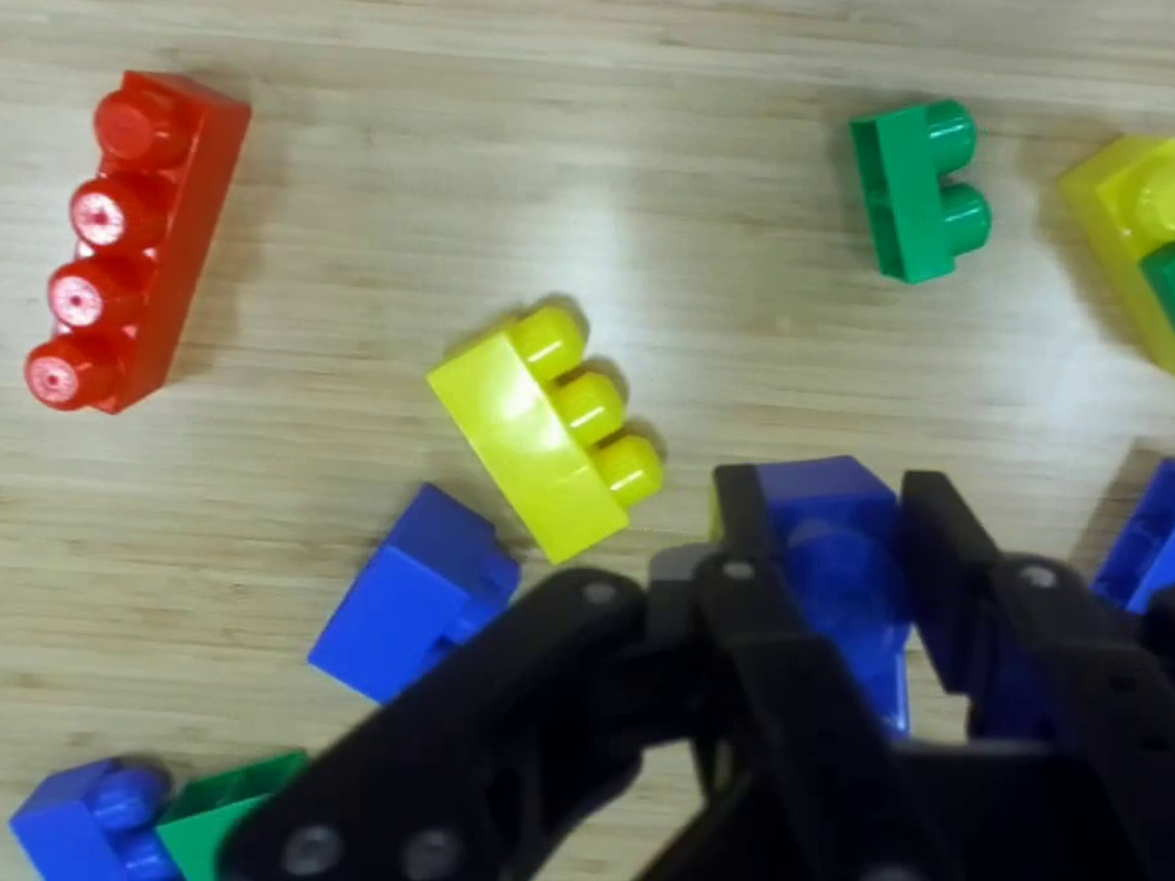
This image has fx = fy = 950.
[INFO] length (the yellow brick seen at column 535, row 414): 97 millimetres.
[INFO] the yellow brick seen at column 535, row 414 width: 62 millimetres.
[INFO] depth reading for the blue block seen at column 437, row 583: 379 millimetres.
